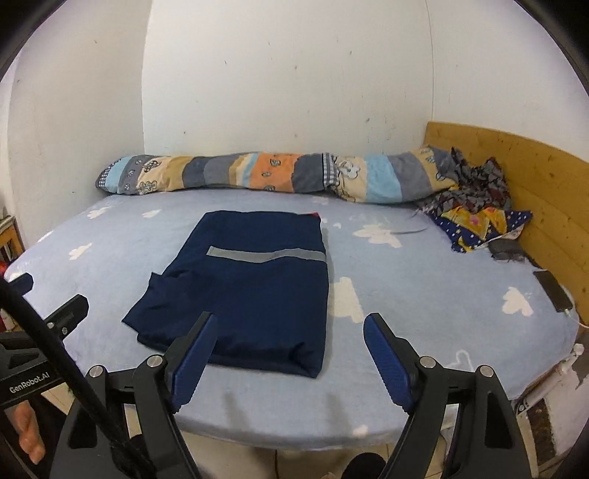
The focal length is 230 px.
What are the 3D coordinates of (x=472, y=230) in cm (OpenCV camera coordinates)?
(52.6, -6.8, 49.6)

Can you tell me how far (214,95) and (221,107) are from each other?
10.2 centimetres

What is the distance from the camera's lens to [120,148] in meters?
1.022

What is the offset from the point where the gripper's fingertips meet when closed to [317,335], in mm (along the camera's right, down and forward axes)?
(31, 61, 127)

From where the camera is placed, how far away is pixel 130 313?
0.255 m

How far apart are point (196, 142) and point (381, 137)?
1.190 metres

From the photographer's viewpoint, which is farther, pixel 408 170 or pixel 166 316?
pixel 408 170

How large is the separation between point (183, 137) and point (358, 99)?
1.141m

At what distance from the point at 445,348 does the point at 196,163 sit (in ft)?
3.373

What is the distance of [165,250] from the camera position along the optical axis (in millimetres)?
469

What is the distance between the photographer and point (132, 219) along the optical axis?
0.647 meters

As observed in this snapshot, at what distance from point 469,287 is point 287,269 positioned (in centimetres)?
38.8

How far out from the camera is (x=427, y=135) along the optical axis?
3.625 feet

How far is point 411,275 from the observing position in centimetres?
40.7

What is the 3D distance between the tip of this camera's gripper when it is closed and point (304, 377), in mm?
164

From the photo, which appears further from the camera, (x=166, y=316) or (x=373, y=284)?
(x=373, y=284)

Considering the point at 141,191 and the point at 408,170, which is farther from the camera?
the point at 141,191

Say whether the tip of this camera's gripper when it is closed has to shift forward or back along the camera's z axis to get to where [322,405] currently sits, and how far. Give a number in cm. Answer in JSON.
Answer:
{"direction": "forward", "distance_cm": 8.9}

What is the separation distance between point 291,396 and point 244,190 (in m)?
0.804

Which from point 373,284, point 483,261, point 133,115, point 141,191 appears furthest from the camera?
point 133,115

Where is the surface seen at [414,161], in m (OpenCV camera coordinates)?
(0.479, -0.357, 0.726)

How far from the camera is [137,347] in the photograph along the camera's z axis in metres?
0.252

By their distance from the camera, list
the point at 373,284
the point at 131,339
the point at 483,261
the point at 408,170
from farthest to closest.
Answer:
the point at 408,170 → the point at 483,261 → the point at 373,284 → the point at 131,339

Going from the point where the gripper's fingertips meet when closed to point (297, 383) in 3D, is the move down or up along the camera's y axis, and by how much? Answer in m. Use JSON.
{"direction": "down", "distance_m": 0.119}

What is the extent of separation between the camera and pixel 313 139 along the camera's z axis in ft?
4.067

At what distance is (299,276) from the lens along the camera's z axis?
1.109ft

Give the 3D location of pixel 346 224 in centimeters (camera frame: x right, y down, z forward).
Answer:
(15.7, -8.1, 61.4)
